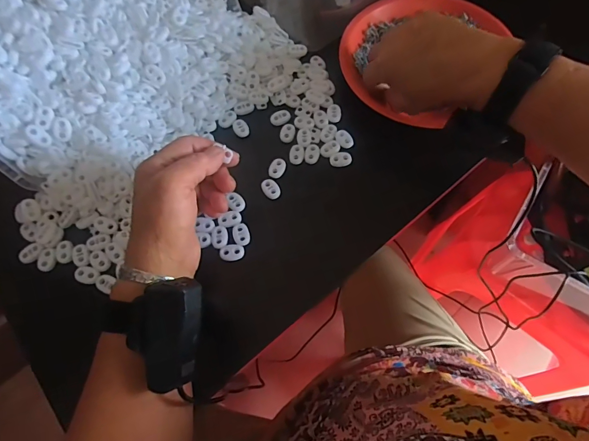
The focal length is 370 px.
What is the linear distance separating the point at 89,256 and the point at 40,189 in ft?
0.278

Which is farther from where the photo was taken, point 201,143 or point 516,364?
point 516,364

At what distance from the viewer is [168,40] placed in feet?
1.279

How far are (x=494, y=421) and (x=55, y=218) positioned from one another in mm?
403

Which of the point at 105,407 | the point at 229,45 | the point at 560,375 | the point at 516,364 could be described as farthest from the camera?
the point at 516,364

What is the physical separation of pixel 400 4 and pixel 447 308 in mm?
562

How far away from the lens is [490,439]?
0.677ft

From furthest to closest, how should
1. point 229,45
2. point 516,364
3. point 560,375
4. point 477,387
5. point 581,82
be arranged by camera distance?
point 516,364, point 560,375, point 229,45, point 477,387, point 581,82

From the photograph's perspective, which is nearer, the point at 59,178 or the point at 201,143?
the point at 201,143

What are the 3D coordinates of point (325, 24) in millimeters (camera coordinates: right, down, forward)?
(37, -233, 441)

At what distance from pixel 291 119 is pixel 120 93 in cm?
17.1

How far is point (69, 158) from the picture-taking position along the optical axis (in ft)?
1.196

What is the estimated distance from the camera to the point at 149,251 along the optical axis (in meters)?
0.267

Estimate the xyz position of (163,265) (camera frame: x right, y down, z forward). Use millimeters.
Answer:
(-93, 32, 269)

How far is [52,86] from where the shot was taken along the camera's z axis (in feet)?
1.200

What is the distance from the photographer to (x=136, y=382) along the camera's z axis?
0.825ft

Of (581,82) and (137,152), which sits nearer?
(581,82)

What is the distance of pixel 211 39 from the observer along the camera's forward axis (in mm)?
402

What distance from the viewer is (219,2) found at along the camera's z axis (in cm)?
41.2

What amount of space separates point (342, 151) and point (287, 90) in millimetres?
99

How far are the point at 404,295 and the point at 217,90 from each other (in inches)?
15.62

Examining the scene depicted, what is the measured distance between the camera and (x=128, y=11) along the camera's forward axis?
15.04 inches

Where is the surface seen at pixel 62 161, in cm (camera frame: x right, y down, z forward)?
(-21.9, -5.7, 36.1)
